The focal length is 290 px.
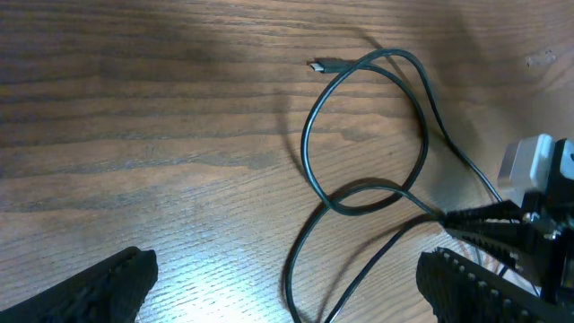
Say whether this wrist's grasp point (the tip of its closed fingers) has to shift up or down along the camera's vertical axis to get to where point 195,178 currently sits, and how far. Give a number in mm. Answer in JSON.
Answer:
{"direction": "up", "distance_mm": 24}

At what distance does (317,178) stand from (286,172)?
1.02 inches

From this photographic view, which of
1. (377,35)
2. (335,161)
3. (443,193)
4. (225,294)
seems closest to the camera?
(225,294)

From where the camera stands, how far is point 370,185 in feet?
0.784

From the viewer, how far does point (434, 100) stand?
0.273 meters

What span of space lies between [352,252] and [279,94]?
135mm

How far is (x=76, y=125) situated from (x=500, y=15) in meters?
0.429

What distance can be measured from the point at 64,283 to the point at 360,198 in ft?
0.656

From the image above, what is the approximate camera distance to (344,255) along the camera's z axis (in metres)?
0.228

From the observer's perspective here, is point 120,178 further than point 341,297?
No

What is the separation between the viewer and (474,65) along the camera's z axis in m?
0.312

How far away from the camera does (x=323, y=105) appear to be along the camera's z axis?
0.716ft

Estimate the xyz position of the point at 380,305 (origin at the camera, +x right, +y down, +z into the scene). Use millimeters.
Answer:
(78, 122, 246)

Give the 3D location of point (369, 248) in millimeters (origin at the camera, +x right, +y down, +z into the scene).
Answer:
(66, 72, 240)

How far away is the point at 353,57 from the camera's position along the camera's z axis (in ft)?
0.762

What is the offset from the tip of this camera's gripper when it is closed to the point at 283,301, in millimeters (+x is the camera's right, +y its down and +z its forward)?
(-3, 64, 107)

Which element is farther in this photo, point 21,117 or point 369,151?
point 369,151

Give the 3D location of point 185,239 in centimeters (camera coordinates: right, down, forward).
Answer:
(-6.2, 4.6, 17.2)

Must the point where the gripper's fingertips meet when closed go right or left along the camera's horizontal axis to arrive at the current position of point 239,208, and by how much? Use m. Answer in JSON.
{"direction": "left", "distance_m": 0.031}

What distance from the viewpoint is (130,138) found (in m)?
0.158

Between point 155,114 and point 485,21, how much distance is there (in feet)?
1.175

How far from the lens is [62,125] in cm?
14.4

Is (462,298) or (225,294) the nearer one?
(462,298)

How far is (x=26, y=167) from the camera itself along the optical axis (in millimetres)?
137

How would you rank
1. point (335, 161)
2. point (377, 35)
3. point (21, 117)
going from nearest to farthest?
point (21, 117) → point (335, 161) → point (377, 35)

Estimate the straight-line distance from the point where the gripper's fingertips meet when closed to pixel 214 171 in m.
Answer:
0.100

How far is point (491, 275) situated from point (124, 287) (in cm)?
10.0
